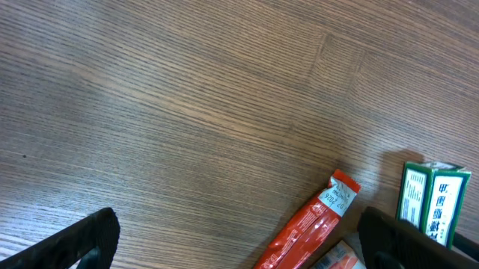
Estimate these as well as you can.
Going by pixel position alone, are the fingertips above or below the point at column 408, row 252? The fingertips appear above the point at column 408, row 252 in the frame.
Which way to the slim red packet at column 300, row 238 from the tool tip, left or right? I'd say right.
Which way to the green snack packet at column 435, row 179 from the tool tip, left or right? I'd say right.
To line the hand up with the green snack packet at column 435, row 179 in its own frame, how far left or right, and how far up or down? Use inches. Move the gripper 5.9 in right and 1.6 in down.
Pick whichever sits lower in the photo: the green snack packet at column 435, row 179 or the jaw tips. In the photo, the jaw tips appear lower than the green snack packet at column 435, row 179.
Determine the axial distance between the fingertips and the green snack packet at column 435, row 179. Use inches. About 3.2 in along the axis.
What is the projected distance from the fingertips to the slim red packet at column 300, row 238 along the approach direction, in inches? Close to 2.7 in.
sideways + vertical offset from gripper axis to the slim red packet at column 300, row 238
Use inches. The in-plane displacement from the gripper axis to the slim red packet at column 300, row 238 amounts to 2.0 in right and 3.6 in down.
